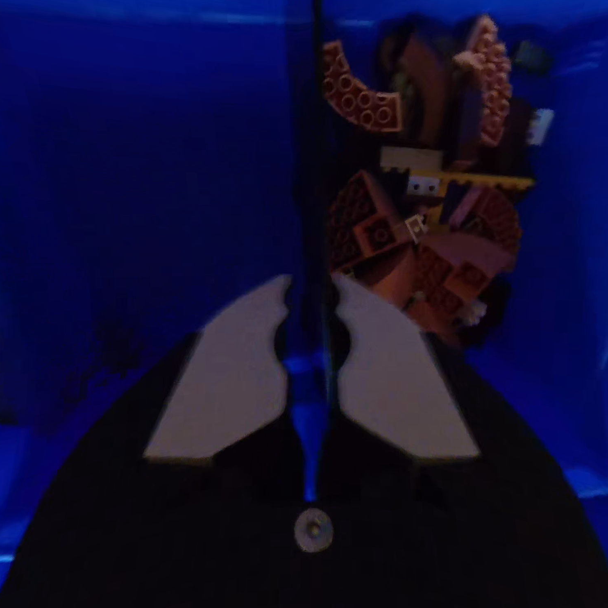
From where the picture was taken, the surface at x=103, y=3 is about 13.7 centimeters away.
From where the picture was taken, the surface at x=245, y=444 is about 6.6 centimeters away.
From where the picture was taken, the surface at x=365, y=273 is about 18.4 centimeters away.
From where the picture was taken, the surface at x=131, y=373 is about 21.8 centimeters away.
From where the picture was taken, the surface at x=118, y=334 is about 20.7 centimeters away.
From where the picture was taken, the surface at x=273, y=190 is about 18.1 centimeters away.
